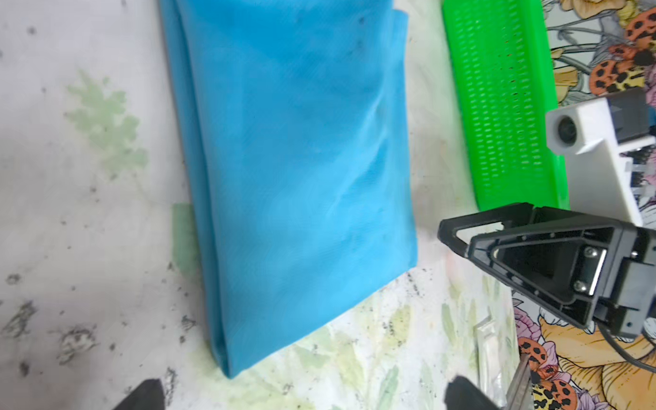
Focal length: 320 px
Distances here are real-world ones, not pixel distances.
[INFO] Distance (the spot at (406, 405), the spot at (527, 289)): 0.12 m
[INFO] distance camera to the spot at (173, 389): 0.11 m
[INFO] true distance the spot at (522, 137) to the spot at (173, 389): 0.44 m
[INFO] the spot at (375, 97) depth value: 0.16 m
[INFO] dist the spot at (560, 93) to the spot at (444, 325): 0.54 m
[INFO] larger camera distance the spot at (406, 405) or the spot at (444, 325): the spot at (444, 325)
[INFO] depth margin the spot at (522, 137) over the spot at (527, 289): 0.19 m
